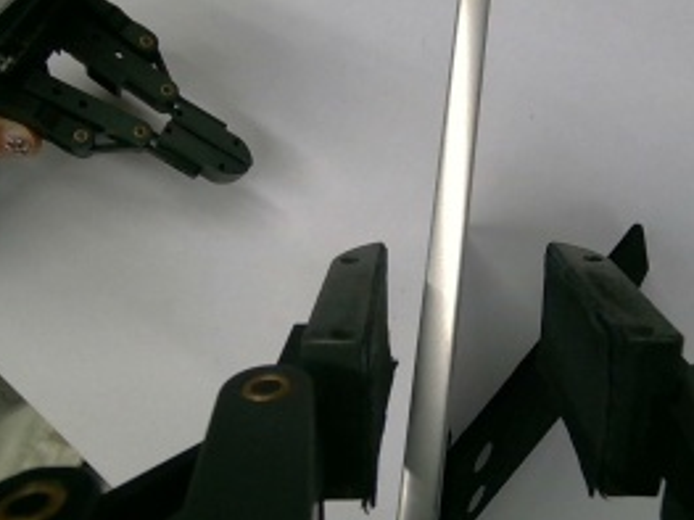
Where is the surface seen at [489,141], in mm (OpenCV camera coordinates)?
(68, -56, 263)

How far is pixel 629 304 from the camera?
74 millimetres

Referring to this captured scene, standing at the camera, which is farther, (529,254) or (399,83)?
(399,83)

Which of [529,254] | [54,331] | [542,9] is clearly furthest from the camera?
[54,331]

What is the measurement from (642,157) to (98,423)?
0.289 m

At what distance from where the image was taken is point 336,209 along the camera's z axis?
0.284 metres

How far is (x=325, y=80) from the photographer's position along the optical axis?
1.004 ft

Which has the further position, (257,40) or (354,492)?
(257,40)

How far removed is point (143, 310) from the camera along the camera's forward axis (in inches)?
12.24

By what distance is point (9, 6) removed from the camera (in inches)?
8.78

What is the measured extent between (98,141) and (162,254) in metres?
0.071

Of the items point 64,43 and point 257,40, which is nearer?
point 64,43

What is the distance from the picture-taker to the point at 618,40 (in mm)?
252

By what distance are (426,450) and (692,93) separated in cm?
23.1

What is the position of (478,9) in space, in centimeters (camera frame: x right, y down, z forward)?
(2.2, -4.2, 9.3)

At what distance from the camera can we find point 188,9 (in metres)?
0.355

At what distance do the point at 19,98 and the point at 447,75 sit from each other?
0.614 feet

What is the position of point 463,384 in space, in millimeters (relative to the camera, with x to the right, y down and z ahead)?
(50, 53, 241)

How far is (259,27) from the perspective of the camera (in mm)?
332

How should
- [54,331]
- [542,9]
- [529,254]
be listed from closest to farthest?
[529,254], [542,9], [54,331]

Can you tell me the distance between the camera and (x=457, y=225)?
0.098m

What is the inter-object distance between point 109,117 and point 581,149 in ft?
0.686
